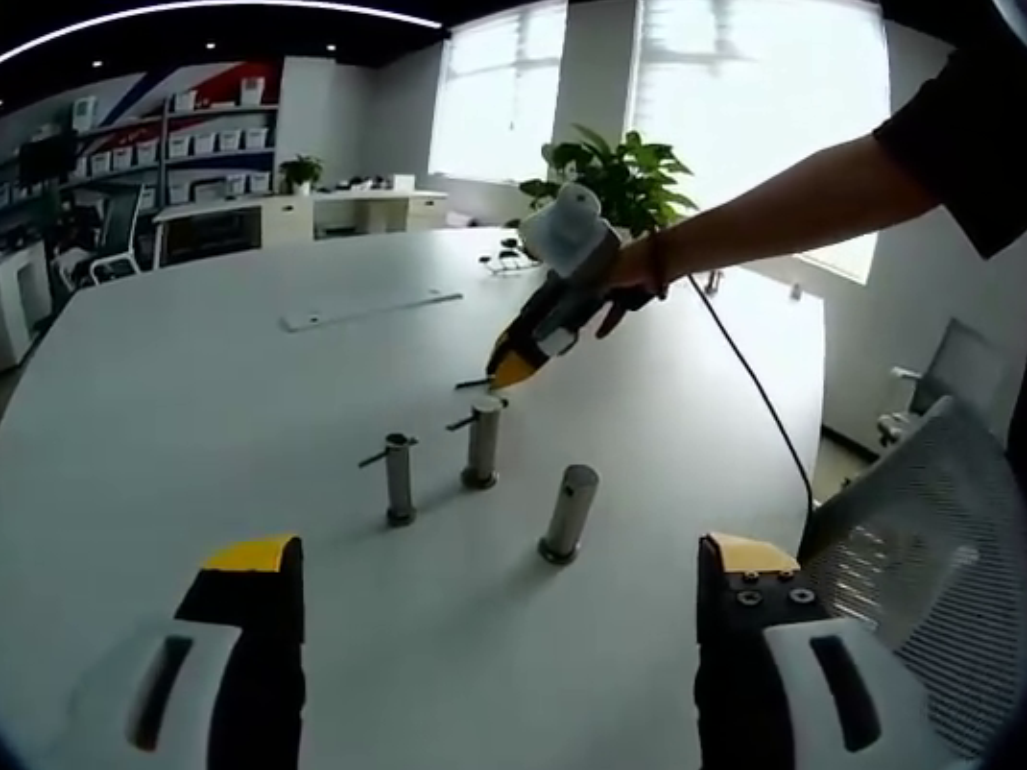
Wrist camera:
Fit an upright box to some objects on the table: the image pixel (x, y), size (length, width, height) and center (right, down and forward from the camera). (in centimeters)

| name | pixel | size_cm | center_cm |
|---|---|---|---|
| metal cylinder | [578, 486] | [2.2, 1.4, 6.4] | [3.1, 7.8, 22.3] |
| metal cylinder | [402, 509] | [1.5, 1.1, 6.3] | [-6.6, 6.0, 23.1] |

